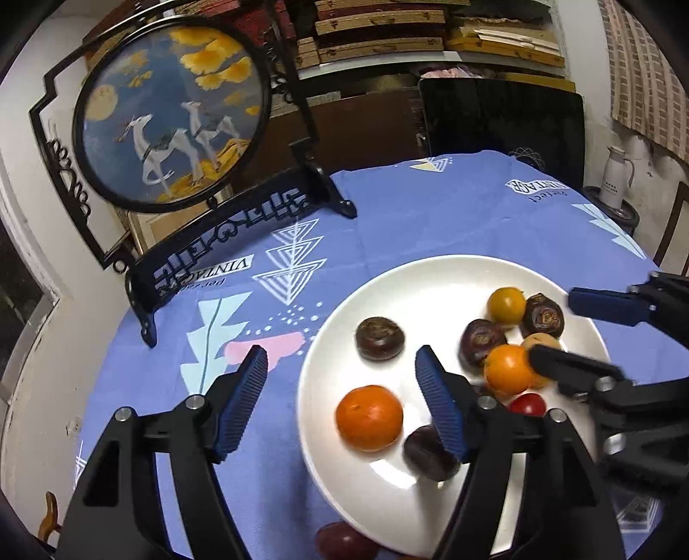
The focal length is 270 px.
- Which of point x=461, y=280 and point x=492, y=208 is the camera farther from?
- point x=492, y=208
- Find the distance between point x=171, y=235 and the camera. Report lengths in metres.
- approximately 0.335 m
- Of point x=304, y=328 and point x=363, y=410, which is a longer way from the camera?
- point x=304, y=328
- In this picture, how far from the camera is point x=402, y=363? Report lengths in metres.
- approximately 0.209 m
